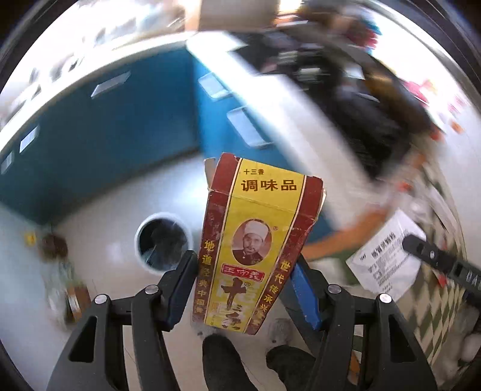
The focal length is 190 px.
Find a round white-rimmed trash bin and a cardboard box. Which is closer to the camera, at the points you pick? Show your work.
Round white-rimmed trash bin: at (162, 238), depth ≈ 80.1 cm
Cardboard box: at (263, 210), depth ≈ 8.8 cm
Depths: 8.8 < 80.1
Closer: cardboard box
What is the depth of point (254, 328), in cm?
12.2
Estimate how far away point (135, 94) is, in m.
0.539
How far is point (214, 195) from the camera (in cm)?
8.8
